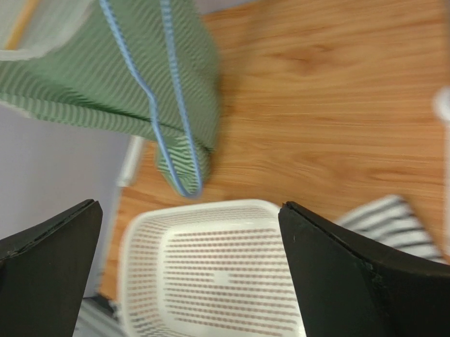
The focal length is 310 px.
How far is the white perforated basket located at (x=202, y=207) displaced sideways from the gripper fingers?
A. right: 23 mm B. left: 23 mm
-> A
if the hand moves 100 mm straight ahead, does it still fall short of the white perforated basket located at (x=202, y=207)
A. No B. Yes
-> B
